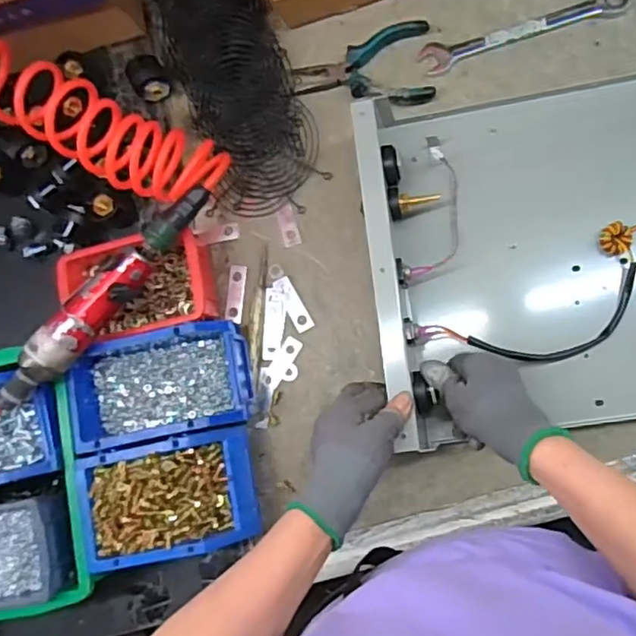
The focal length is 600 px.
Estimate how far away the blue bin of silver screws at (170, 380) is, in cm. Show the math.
Edges: (68, 400), (249, 362)
True span ~ 18.2 cm
Span in pixels = sqrt((249 - 68)**2 + (400 - 362)**2) = 185 px
Distance = focal length * true span / span in pixels = 600 * 18.2 / 185 = 59.0 cm
